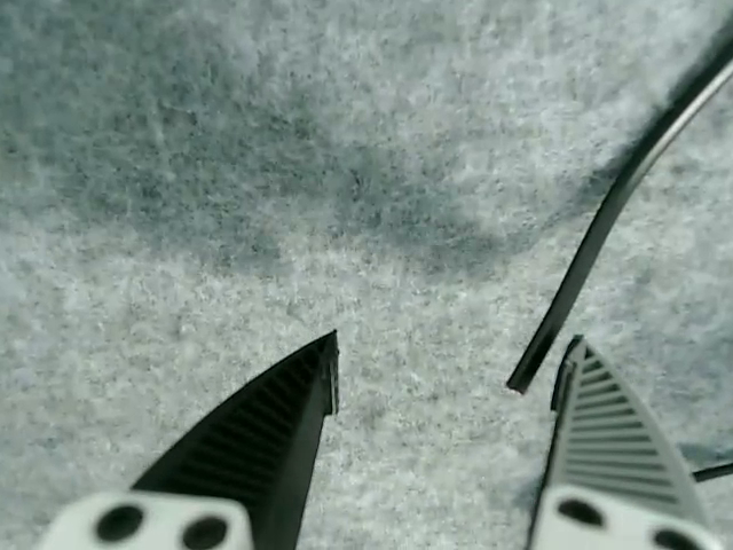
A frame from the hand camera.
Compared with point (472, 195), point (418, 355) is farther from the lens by 2.5 centimeters.
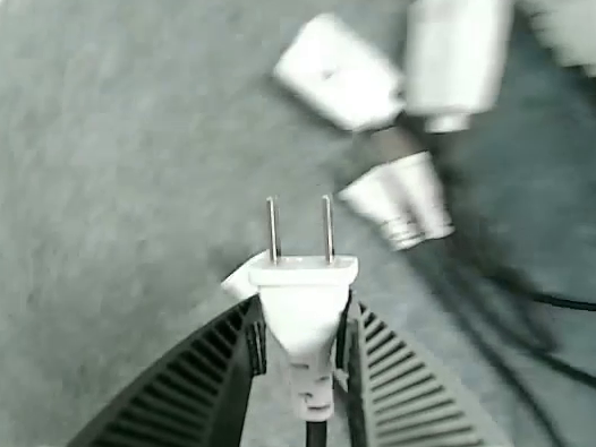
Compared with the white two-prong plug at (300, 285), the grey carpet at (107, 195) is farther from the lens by 15.7 centimeters.
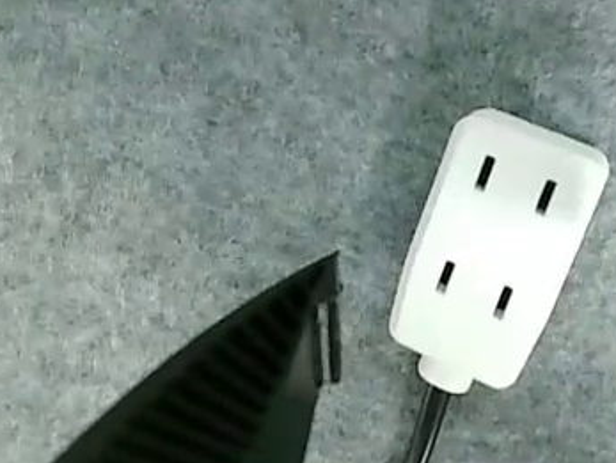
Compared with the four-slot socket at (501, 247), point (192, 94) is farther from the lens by 4.4 centimeters.
